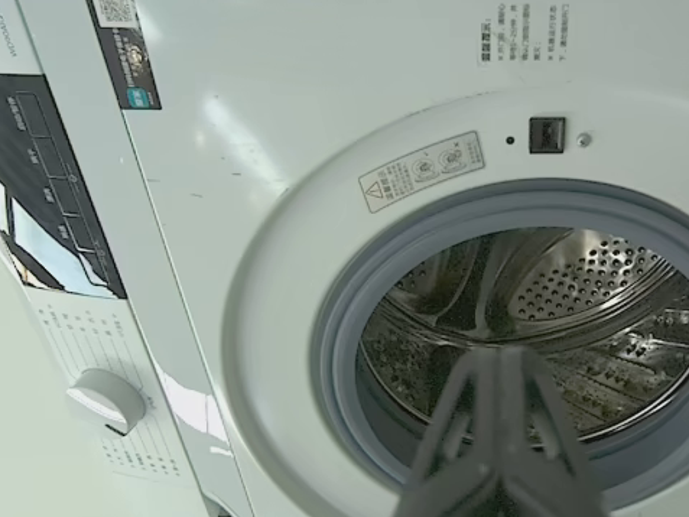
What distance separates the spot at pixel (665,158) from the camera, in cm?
The depth is 42.3 centimeters.
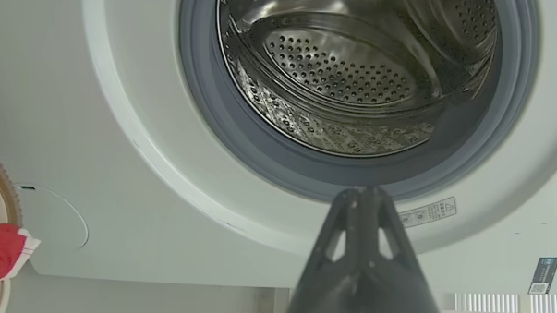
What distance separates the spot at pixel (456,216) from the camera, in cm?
The depth is 50.6 centimeters.
